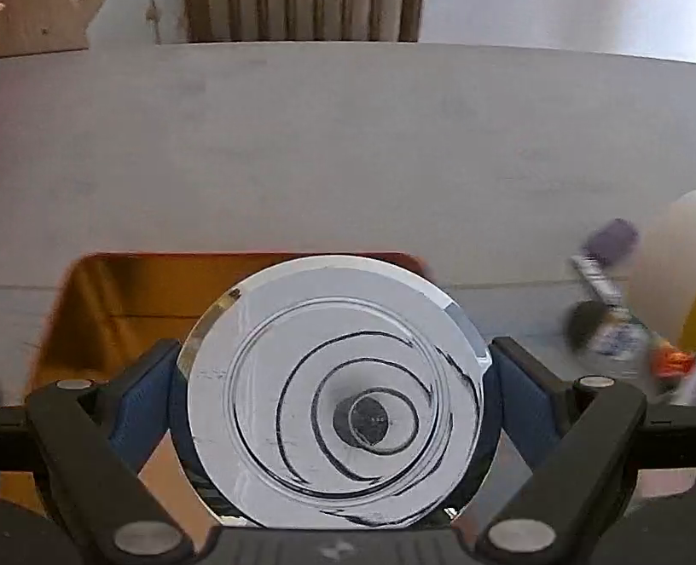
- sensor-to-round can near (337, 397) distance: 5 inches.
- sensor-to-spot at (230, 79) distance: 21 inches.
- depth to the spot at (110, 87): 21 inches.
- the spot at (350, 214) depth estimate: 17 inches.
- measured distance the spot at (230, 79) to the spot at (361, 233): 9 inches.
- camera depth of the spot at (49, 57): 22 inches.
